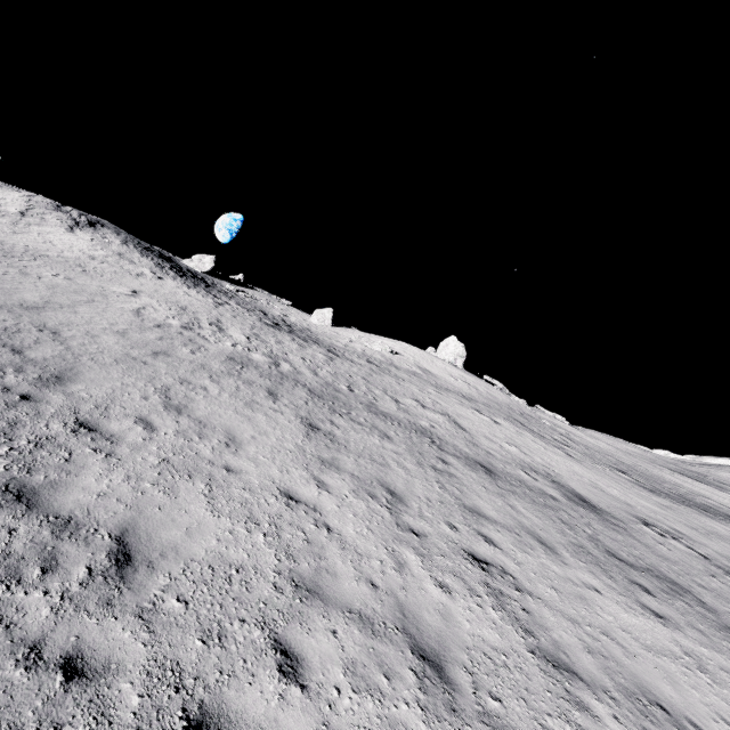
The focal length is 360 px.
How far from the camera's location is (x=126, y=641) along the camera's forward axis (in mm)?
3689

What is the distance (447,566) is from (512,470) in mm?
8555

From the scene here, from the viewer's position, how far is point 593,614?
719 centimetres

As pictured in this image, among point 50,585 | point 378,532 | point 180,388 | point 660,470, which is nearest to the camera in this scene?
point 50,585

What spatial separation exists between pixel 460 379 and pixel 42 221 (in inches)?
1404

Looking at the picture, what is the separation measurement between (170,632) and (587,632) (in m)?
6.96

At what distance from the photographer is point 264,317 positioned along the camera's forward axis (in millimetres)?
31094

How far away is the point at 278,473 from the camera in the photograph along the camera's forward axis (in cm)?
798

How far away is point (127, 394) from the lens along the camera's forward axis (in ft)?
29.0

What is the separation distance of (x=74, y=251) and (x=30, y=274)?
34.0 feet

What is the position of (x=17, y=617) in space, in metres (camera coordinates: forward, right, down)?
(3.52, -3.35, 2.44)

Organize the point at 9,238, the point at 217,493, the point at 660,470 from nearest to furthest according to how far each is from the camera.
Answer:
the point at 217,493, the point at 9,238, the point at 660,470

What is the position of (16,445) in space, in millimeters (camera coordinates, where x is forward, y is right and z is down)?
(5777, -5516, 1273)

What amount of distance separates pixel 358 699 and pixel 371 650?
673 millimetres

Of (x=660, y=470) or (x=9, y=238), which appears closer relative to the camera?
(x=9, y=238)

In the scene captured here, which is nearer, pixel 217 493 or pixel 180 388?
pixel 217 493

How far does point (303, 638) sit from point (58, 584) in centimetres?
281

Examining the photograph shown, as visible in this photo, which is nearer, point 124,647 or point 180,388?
point 124,647

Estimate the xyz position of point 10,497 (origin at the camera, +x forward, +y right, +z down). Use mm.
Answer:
(4828, -4685, 1758)

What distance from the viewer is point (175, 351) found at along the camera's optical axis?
1331 cm

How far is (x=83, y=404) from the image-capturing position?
25.2ft

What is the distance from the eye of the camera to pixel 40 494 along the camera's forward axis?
5.07 m

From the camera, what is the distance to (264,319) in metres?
29.3
